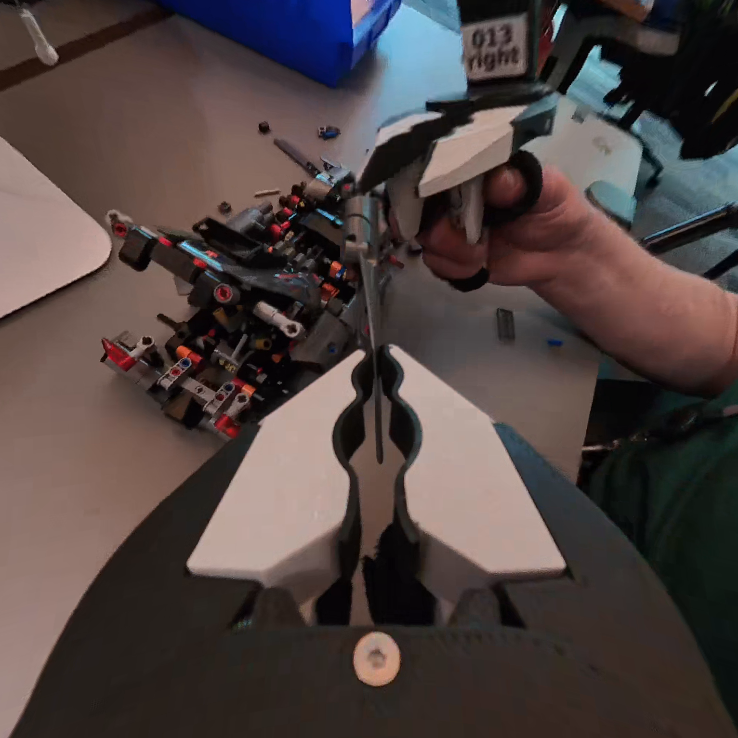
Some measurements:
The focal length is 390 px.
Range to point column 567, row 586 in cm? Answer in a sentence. The z-distance from the camera to point column 567, row 586 is 6 centimetres.
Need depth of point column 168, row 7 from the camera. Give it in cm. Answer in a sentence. From the lens, point column 168, row 7 is about 46 centimetres away.
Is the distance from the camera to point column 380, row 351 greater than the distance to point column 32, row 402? no
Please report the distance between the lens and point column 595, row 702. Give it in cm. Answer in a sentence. The estimated depth of point column 595, row 702 from the camera is 4 centimetres.
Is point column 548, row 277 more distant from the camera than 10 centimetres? yes
